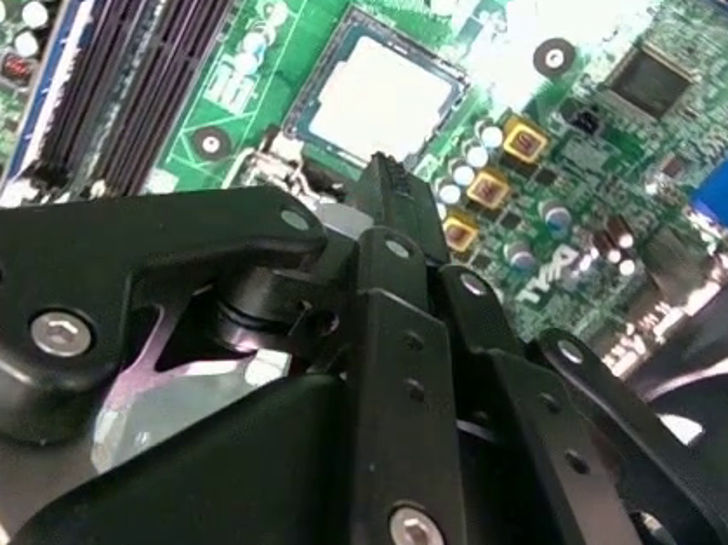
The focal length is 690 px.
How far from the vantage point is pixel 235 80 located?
0.201 meters

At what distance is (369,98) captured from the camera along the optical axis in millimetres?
199

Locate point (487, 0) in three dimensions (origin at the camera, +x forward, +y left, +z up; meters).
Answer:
(0.191, -0.034, 0.076)

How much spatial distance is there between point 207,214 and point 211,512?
51 millimetres

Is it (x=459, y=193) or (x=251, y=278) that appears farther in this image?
(x=459, y=193)

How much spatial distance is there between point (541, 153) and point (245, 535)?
0.580 feet

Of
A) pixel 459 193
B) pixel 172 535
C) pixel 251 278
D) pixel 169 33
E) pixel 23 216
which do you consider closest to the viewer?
pixel 172 535

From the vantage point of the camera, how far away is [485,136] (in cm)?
20.5

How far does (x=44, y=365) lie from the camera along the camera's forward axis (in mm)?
68

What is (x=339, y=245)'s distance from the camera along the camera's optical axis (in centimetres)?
12.7

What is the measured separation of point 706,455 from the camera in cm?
16.7

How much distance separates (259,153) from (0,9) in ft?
0.267

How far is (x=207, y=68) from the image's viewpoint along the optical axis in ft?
0.654

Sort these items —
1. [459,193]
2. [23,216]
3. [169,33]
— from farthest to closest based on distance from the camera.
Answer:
[459,193], [169,33], [23,216]

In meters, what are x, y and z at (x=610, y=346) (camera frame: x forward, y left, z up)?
(0.258, -0.091, -0.027)

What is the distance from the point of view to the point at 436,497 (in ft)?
0.236

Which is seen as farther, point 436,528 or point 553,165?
point 553,165

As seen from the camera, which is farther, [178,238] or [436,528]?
[178,238]

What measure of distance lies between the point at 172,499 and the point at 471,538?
0.113 ft

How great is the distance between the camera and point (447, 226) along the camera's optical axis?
0.725ft

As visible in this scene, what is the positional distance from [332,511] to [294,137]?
15.4 centimetres

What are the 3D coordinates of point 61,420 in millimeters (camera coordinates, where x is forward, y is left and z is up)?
(72, 32, -16)

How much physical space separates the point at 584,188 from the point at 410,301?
0.134 meters
